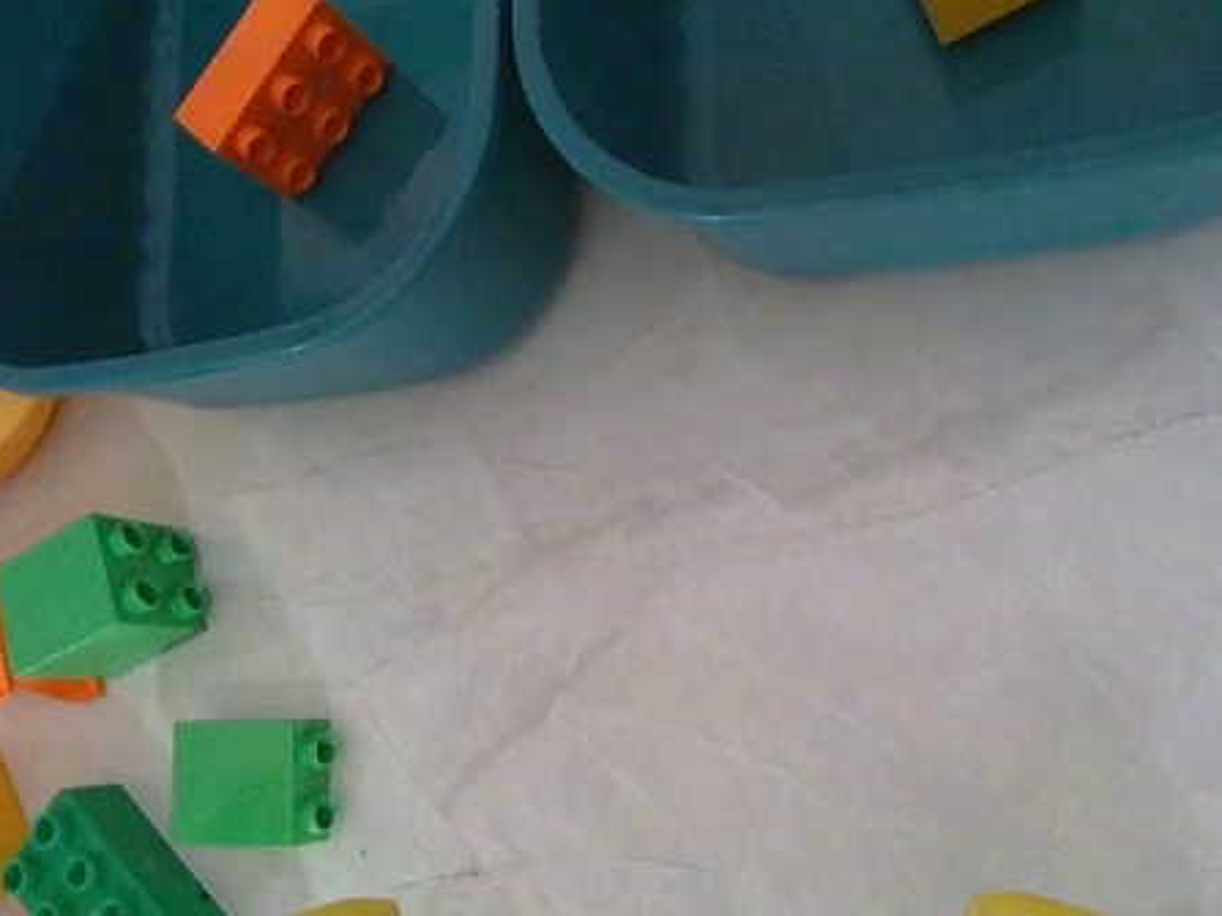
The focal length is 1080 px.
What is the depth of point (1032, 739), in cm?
22.1
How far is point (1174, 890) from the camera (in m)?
0.208
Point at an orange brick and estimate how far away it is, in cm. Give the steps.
Pixel: (296, 72)
Edge pixels: (234, 166), (338, 12)
Size in pixels = sqrt((338 - 234)**2 + (166 - 12)**2) = 186 px
Real size ~ 4.8 cm
Distance from the camera = focal length * real size / size in pixels = 1080 * 4.8 / 186 = 27.9 cm
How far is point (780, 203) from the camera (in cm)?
18.4
